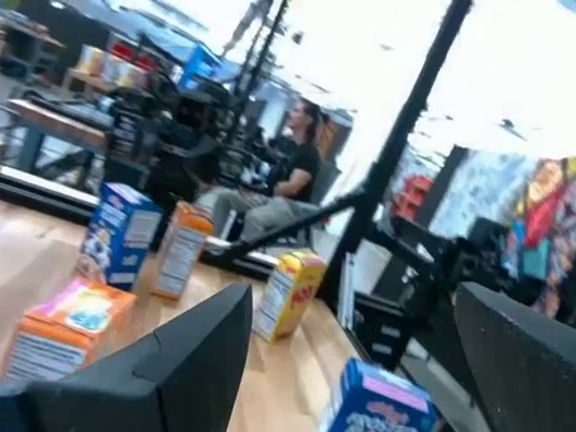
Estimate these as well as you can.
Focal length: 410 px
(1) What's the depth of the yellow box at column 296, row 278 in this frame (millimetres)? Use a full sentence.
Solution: Relative to the camera, the yellow box at column 296, row 278 sits at a depth of 557 millimeters.
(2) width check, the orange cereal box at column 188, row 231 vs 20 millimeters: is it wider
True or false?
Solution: true
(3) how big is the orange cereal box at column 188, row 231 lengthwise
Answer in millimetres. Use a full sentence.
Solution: Measured along its longest side, the orange cereal box at column 188, row 231 is about 132 millimeters.
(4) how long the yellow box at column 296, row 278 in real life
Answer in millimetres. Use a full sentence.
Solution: The maximum extent of the yellow box at column 296, row 278 is roughly 136 millimeters.
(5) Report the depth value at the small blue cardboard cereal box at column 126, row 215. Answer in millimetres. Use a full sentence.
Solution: Along the camera's viewing axis, the small blue cardboard cereal box at column 126, row 215 is 490 millimeters out.
